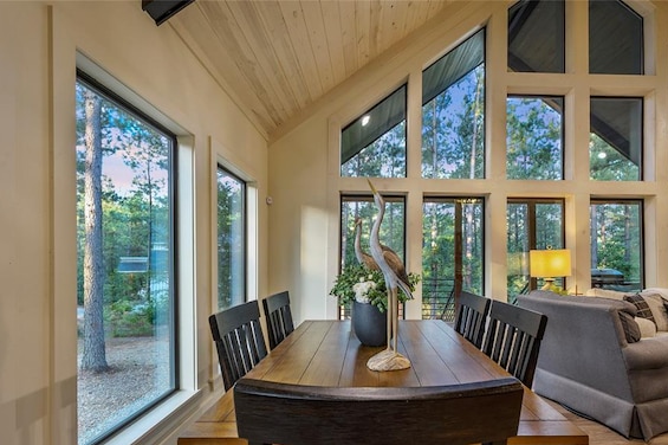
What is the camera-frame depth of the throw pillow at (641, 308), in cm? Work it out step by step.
Opposite edges: (631, 294), (653, 322)
True span across the view ≈ 33.9 cm
Apparent span = √((653 − 631)² + (322 − 294)²) = 36 px
Focal length ≈ 370 px
Distance = focal length × true span / apparent span = 370 × 33.9 / 36 = 348.4 cm
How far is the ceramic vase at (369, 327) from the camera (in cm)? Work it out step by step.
Opposite edges: (369, 303), (369, 347)
True span across the view ≈ 20.6 cm
Apparent span = 347 − 303 = 44 px
Distance = focal length × true span / apparent span = 370 × 20.6 / 44 = 173.2 cm
